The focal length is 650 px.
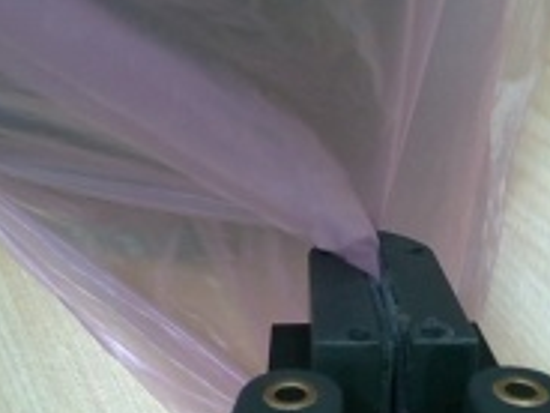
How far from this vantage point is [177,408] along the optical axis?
16.1 cm

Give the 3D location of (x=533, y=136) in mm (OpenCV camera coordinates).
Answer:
(75, -20, 185)

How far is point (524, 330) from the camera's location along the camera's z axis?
0.153 meters

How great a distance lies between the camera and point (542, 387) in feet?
0.221

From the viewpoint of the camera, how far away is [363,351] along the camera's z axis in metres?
0.077

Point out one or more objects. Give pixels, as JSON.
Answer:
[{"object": "film", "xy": [171, 76]}]

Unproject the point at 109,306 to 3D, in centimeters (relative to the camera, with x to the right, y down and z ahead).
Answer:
(-4.2, 2.6, 16.6)

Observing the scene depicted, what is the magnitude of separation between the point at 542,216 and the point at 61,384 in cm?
13.5

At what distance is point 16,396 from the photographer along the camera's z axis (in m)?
0.174

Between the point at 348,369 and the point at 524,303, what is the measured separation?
96 mm

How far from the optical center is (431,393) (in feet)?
0.249

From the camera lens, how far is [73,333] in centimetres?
18.1

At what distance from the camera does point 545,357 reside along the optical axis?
0.148m
